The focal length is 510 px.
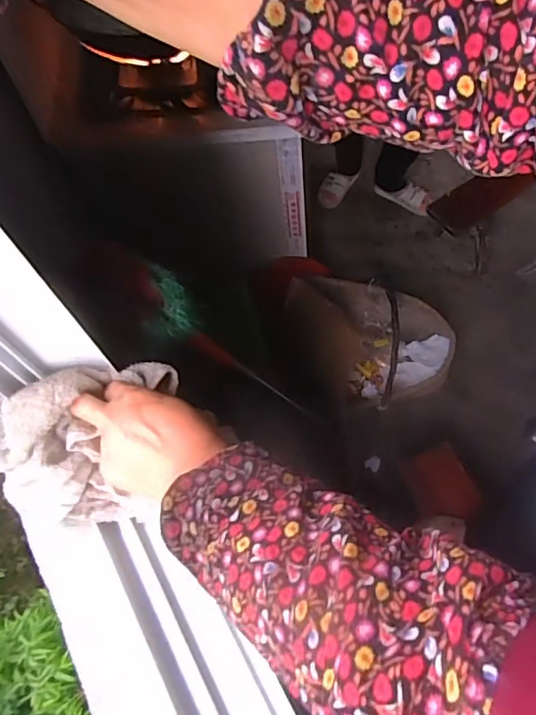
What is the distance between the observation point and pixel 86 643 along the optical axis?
1.526 ft

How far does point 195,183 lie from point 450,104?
117.3cm

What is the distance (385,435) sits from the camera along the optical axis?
58.72 inches

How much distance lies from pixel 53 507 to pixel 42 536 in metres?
0.035

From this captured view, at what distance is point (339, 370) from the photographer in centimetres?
150.0

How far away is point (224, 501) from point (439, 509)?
0.931m

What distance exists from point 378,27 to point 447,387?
1399 mm

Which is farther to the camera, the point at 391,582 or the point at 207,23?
the point at 391,582

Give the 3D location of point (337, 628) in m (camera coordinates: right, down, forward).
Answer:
(0.035, 0.122, 0.232)

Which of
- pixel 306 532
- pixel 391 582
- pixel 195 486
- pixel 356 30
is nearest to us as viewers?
pixel 356 30

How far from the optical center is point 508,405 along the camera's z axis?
4.839ft

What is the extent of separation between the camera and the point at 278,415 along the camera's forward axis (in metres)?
1.468

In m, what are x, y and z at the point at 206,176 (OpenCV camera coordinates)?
(-0.132, -0.458, 1.314)

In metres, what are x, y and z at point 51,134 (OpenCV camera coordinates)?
(-0.422, -0.463, 1.145)

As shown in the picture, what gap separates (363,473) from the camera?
147.3 cm

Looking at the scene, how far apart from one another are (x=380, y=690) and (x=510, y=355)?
1.528 m

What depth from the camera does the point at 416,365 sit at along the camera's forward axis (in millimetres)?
1472

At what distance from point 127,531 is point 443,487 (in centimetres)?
87.4

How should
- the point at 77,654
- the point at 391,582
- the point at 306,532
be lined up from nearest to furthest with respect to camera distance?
the point at 391,582, the point at 306,532, the point at 77,654

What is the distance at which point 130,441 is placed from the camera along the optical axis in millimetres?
416

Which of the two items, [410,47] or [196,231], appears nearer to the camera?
[410,47]

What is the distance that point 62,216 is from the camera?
1269 millimetres

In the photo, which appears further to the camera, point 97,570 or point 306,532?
point 97,570
